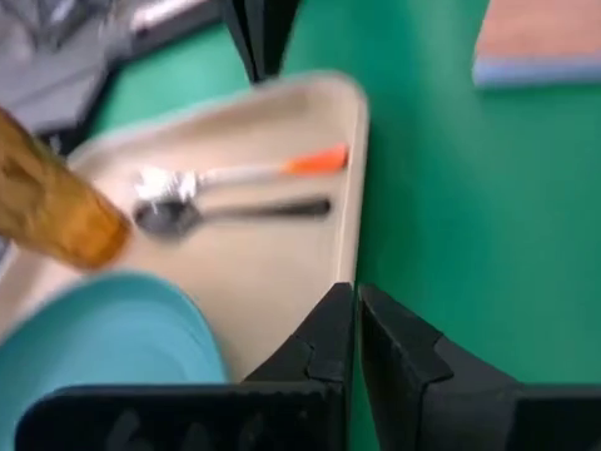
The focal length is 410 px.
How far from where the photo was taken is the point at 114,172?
429 mm

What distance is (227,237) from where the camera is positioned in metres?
0.31

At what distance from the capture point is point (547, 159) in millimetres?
228

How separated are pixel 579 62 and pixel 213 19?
429 mm

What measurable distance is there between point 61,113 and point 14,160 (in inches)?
11.00

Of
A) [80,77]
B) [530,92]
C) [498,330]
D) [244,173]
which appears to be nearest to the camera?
[498,330]

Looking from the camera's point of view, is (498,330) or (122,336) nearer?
(498,330)

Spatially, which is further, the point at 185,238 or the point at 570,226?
the point at 185,238

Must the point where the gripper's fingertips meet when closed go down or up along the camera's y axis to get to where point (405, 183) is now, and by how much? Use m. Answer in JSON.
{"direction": "up", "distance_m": 0.048}

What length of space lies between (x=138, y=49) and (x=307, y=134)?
37.8 cm

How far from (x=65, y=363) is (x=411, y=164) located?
0.952 feet

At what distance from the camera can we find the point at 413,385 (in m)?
0.06

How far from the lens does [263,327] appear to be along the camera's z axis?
0.25 meters

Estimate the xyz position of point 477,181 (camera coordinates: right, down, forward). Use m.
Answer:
(0.108, -0.027, 0.242)

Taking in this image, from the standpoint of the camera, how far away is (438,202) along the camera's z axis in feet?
0.81

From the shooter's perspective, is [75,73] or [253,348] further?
[75,73]

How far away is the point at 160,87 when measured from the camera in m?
0.50

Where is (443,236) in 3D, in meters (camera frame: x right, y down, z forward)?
(0.084, 0.006, 0.233)

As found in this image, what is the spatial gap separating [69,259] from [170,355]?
14.9cm

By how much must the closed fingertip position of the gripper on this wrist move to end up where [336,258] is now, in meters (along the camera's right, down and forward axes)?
(0.007, 0.000, 0.139)

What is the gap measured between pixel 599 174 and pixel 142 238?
0.33 meters

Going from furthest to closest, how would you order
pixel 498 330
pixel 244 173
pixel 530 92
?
1. pixel 244 173
2. pixel 530 92
3. pixel 498 330

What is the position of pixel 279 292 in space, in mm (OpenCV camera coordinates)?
(-13, 43, 260)

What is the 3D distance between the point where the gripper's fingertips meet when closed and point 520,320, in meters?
0.13

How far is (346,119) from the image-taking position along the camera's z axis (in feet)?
1.01

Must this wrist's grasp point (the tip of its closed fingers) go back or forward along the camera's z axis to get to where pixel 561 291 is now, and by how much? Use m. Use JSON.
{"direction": "forward", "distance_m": 0.082}

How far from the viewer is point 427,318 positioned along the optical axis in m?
0.21
